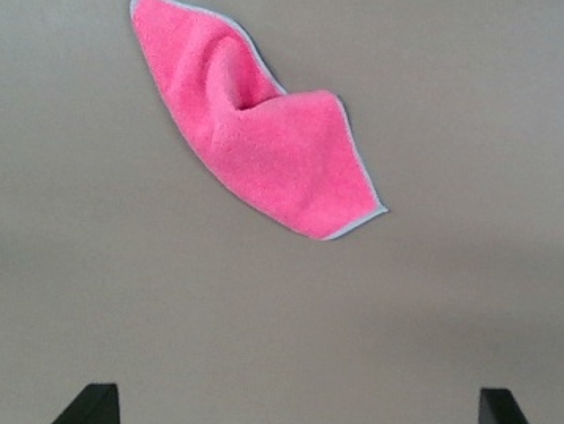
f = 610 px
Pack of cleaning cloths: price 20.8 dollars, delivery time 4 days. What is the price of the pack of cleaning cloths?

The pack of cleaning cloths costs 20.8 dollars.

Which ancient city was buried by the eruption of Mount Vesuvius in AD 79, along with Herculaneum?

Pompeii was buried by that eruption along with Herculaneum.

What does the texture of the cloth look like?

It looks soft and fuzzy, like terry or microfibre fabric.

Give the depth of the spot at pixel column 391, row 100 relative to the camera. Report lengths in mm.

around 547 millimetres

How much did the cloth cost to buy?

Can't tell from the photo.

Range to the spot at pixel column 340, row 10? Report lengths in mm.

around 533 millimetres

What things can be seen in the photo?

A pink cloth with a pale blue edge lies on a plain grey surface, with two dark gripper tips at the bottom.

Guess how far the spot at pixel column 365, row 34 is from the lens. Report lengths in mm.

around 536 millimetres

What's the depth to the towel at column 255, row 117? Report lengths in mm.

around 537 millimetres

